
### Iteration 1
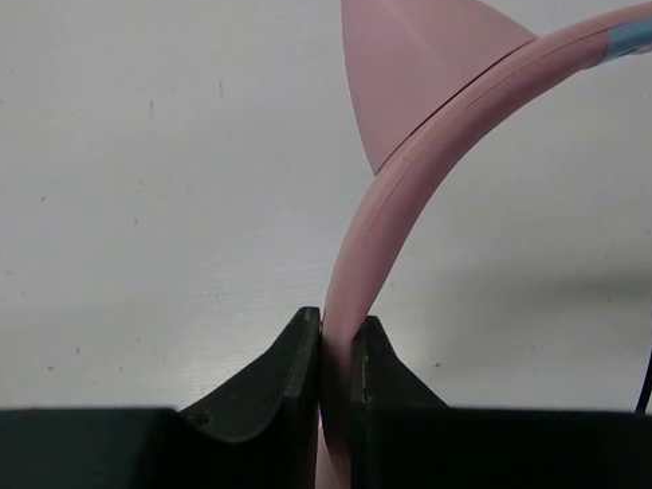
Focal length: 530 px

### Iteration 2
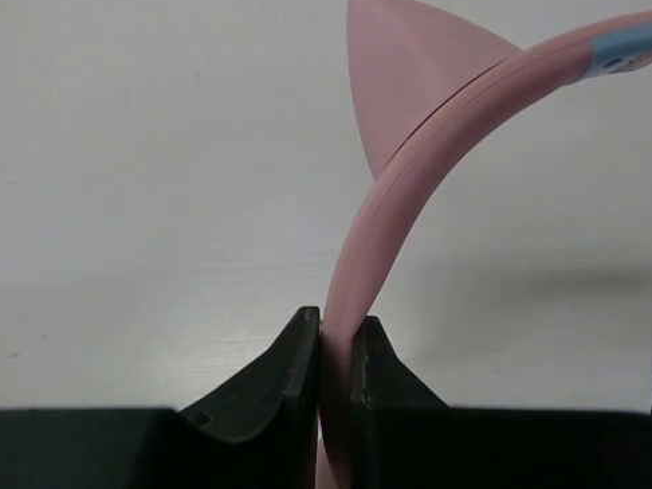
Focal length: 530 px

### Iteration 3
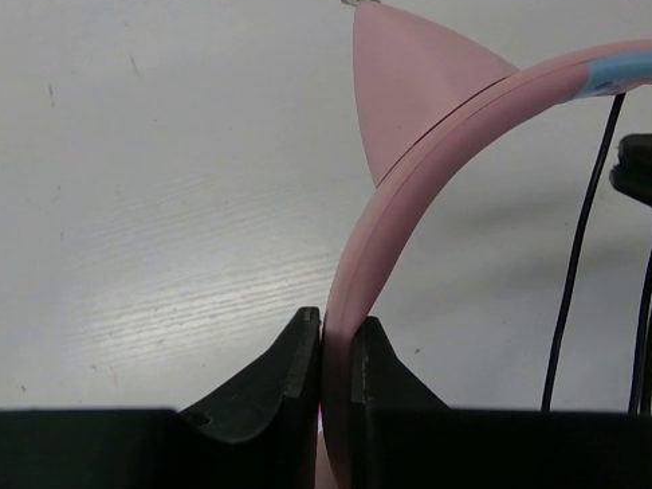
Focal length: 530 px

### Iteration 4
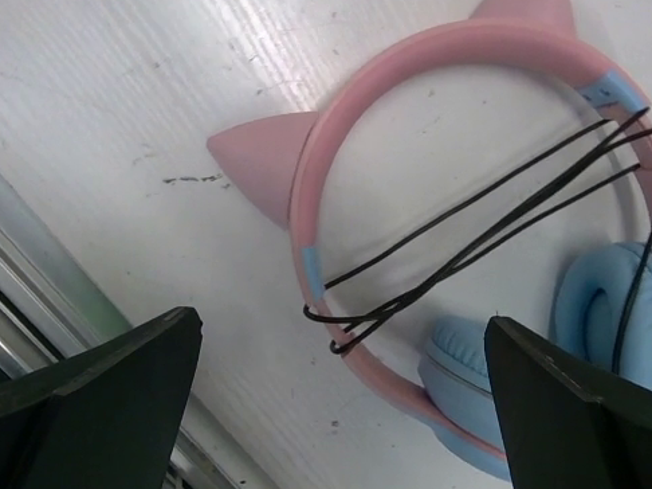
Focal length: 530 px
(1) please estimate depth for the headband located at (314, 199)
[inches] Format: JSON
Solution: {"result_in": 8.6}
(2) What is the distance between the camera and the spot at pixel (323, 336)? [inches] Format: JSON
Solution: {"result_in": 10.2}
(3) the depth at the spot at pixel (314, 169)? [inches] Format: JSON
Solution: {"result_in": 8.5}
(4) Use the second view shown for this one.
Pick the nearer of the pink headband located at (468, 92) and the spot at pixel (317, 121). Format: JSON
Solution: {"result": "pink headband located at (468, 92)"}
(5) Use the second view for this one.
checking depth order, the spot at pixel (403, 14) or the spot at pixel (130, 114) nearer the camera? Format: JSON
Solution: {"result": "spot at pixel (403, 14)"}
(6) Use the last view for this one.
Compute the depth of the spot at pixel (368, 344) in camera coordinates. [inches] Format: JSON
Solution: {"result_in": 10.4}
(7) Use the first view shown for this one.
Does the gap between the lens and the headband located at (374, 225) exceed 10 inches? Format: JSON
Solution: {"result": false}
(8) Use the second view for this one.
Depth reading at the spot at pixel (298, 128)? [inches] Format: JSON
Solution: {"result_in": 17.1}
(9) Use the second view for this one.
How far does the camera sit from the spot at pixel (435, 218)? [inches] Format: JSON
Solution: {"result_in": 15.4}
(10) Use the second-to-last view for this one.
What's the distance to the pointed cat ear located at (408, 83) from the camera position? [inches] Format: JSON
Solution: {"result_in": 5.4}
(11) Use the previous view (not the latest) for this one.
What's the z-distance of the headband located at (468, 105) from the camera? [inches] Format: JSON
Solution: {"result_in": 4.9}
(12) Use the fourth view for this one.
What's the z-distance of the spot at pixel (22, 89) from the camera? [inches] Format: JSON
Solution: {"result_in": 8.7}
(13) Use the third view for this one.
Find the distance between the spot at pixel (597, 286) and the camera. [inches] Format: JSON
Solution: {"result_in": 14.5}
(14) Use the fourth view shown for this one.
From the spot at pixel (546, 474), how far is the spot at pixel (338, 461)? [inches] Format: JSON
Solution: {"result_in": 7.8}
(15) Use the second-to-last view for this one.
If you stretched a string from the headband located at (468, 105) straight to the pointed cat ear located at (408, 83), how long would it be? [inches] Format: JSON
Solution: {"result_in": 0.7}
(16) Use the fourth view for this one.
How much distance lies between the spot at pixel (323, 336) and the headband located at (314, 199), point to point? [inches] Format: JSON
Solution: {"result_in": 3.0}
